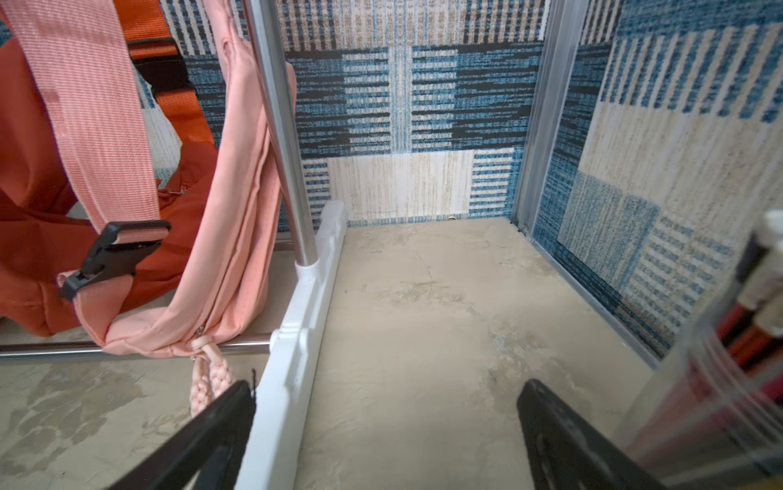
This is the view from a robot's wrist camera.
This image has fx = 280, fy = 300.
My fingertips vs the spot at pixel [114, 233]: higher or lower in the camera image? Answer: lower
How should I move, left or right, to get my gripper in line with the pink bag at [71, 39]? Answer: left
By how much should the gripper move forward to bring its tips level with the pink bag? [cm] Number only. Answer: 13.0
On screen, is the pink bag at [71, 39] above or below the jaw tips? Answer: above
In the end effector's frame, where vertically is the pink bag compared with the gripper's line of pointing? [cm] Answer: up by 11.5
